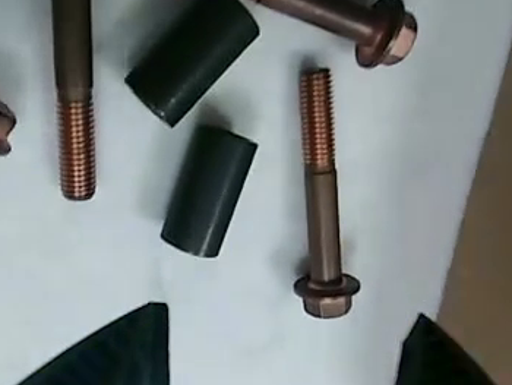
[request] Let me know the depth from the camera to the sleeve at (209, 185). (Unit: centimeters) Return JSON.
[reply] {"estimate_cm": 18}
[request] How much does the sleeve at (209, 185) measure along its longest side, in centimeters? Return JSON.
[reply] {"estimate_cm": 3}
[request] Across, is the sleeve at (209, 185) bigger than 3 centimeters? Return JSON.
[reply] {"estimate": false}
